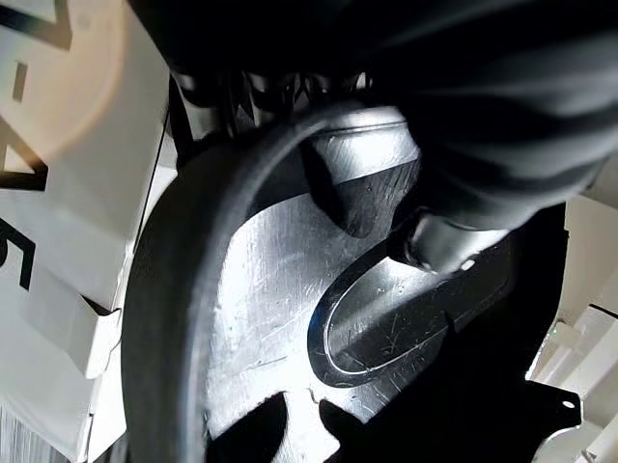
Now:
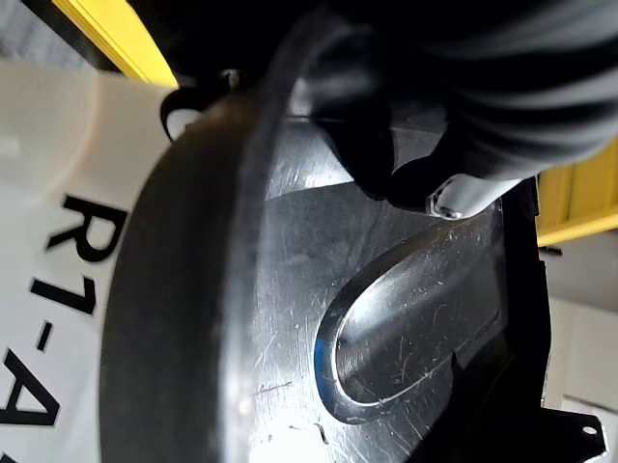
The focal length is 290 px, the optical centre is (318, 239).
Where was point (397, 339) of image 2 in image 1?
on the gripper
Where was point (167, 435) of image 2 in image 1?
on the gripper
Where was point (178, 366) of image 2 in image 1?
on the gripper
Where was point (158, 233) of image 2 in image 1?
on the gripper
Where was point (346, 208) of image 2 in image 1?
moved
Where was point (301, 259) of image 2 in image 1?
moved
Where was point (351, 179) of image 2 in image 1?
moved
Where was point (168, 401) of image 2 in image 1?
on the gripper
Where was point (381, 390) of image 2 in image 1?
on the gripper
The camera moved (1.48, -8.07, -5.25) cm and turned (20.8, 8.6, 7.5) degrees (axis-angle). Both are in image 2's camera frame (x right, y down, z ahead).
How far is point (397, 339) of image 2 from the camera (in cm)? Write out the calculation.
Match in image 1: it moves with the camera, so can't triangulate
Estimated depth ≈ 10.3 cm
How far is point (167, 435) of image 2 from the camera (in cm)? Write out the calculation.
Match in image 1: it moves with the camera, so can't triangulate
Estimated depth ≈ 3.4 cm
